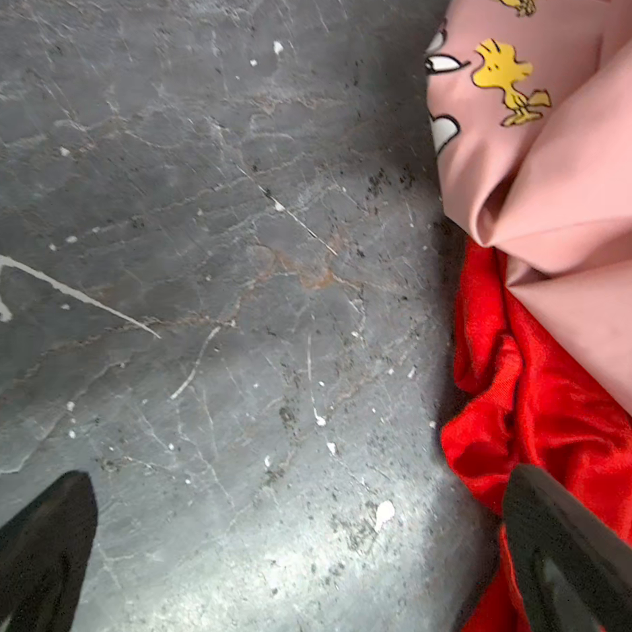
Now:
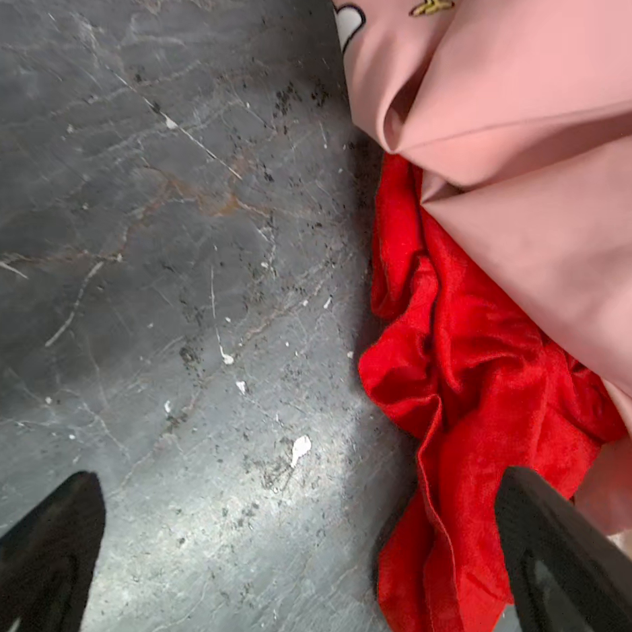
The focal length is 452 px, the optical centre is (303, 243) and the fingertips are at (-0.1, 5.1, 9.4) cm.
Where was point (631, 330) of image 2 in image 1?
out of view
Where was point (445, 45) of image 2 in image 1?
[535, 152]
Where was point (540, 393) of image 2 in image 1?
[631, 481]
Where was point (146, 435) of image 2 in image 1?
[248, 486]
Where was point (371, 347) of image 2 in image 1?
[453, 419]
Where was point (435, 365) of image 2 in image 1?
[517, 442]
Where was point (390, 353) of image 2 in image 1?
[472, 427]
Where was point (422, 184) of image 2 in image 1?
[507, 268]
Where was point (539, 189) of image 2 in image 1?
[627, 281]
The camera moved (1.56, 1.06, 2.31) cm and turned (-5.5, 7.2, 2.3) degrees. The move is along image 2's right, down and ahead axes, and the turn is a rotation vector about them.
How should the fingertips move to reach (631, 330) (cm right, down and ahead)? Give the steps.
Match in image 1: out of view, so can't triangulate
Depth ≈ 18.0 cm
Right of the camera ≈ 13.1 cm
Down from the camera ≈ 3.3 cm
Offset = (right, down, depth) − fingertips = (13.1, 3.3, 18.0) − (-0.1, 5.1, 9.4) = (13.2, -1.8, 8.6) cm
Between the fingers? no
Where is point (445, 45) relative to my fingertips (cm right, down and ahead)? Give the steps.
Match in image 1: (535, 152)
Lens distortion: small, but non-square pixels can throw off triangulation
Depth ≈ 14.2 cm
Right of the camera ≈ 4.5 cm
Down from the camera ≈ -5.8 cm
Offset = (right, down, depth) − fingertips = (4.5, -5.8, 14.2) − (-0.1, 5.1, 9.4) = (4.6, -10.9, 4.8) cm
Between the fingers? no
